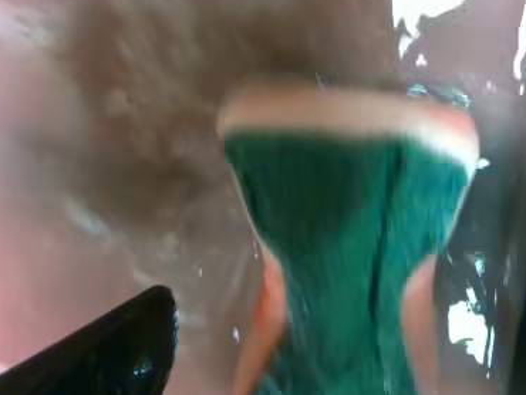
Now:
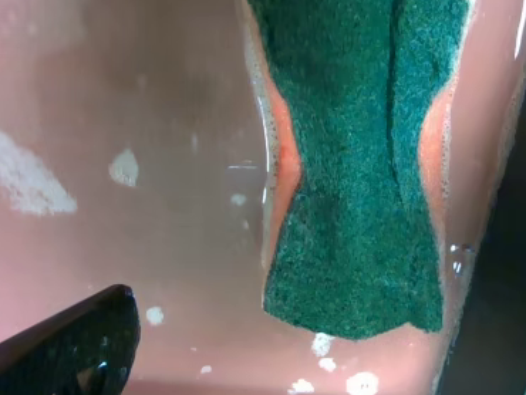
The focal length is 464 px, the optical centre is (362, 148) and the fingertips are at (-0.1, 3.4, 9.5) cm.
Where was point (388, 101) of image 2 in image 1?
[374, 276]
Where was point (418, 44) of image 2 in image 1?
[412, 220]
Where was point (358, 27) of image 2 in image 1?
[348, 210]
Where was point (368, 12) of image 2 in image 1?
[357, 191]
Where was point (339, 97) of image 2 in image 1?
[323, 278]
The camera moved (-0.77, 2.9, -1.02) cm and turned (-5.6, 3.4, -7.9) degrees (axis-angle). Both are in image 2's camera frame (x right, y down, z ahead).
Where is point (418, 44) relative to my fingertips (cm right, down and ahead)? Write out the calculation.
Same point in image 1: (412, 220)
Lens distortion: small
Corrected for the turn = (412, 220) rotated by (5.6, -3.4, 7.9) degrees = (377, 178)
Shift in y = 178 - 44 = 134 px
Pixels from centre = 178 - 148 = 30 px
Depth = (focal length × move down - pixels from centre × move ahead) / shift = (464 × 2.9 - 30 × (-1.02)) / 134 = (1345.6 - (-30.6)) / 134 = 1376.2 / 134 = 10.3 cm
Right of the camera = (x - centre x) × depth / focal length = (418 - 362) × 10.3 / 464 = 1.2 cm
Down from the camera = (y - centre y) × depth / focal length = (44 - 148) × 10.3 / 464 = -2.3 cm
Offset = (right, down, depth) - fingertips = (1.2, -2.3, 10.3) - (-0.1, 3.4, 9.5) = (1.3, -5.7, 0.8) cm
Between the fingers? no
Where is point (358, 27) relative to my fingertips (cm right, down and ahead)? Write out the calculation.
Same point in image 1: (348, 210)
Lens distortion: small
Corrected for the turn = (348, 210) rotated by (5.6, -3.4, 7.9) degrees = (315, 160)
Shift in y = 160 - 27 = 133 px
Pixels from centre = 160 - 148 = 12 px
Depth = (focal length × move down - pixels from centre × move ahead) / shift = (464 × 2.9 - 12 × (-1.02)) / 133 = (1345.6 - (-12.24)) / 133 = 1357.84 / 133 = 10.2 cm
Right of the camera = (x - centre x) × depth / focal length = (358 - 362) × 10.2 / 464 = -0.1 cm
Down from the camera = (y - centre y) × depth / focal length = (27 - 148) × 10.2 / 464 = -2.7 cm
Offset = (right, down, depth) - fingertips = (-0.1, -2.7, 10.2) - (-0.1, 3.4, 9.5) = (0.0, -6.1, 0.7) cm
Between the fingers? no
